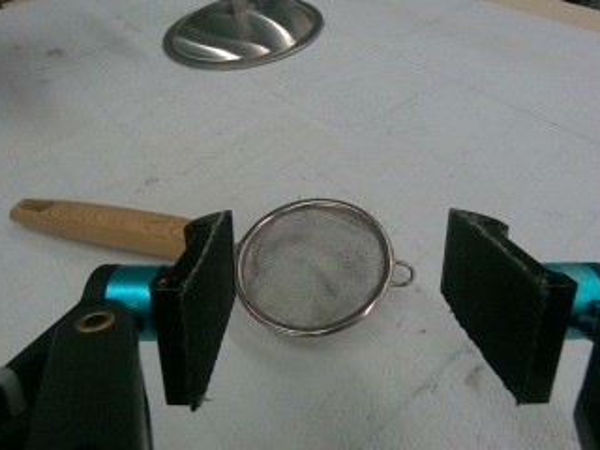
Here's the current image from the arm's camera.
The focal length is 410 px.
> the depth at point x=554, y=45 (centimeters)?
30.7 centimeters
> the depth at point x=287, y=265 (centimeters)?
19.0 centimeters
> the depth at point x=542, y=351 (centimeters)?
7.2 centimeters
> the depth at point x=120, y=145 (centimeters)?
27.2 centimeters
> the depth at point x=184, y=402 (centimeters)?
7.2 centimeters
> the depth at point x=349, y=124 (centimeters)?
26.4 centimeters
